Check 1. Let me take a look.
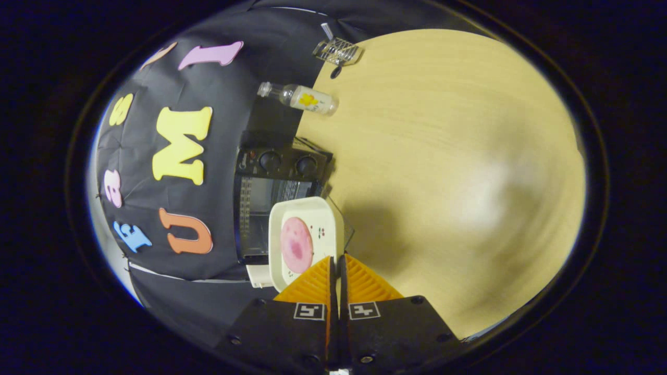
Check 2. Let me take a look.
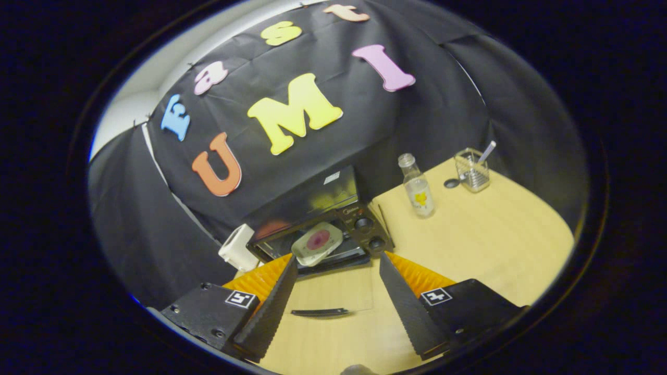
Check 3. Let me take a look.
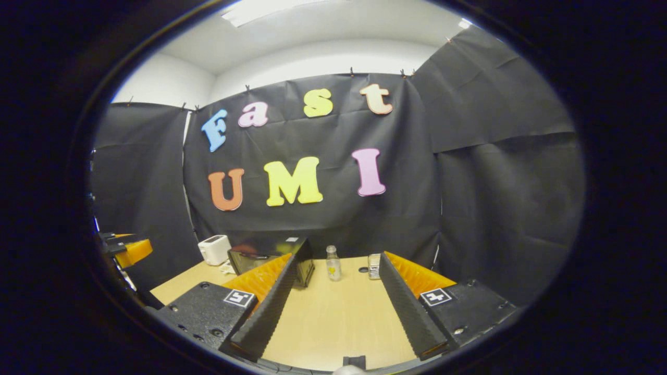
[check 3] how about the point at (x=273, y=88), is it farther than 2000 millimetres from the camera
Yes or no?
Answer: no
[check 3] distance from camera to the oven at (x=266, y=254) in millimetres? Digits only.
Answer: 572
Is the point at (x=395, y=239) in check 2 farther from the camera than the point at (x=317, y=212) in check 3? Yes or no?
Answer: no
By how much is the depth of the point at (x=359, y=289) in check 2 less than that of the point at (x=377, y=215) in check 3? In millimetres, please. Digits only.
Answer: 635
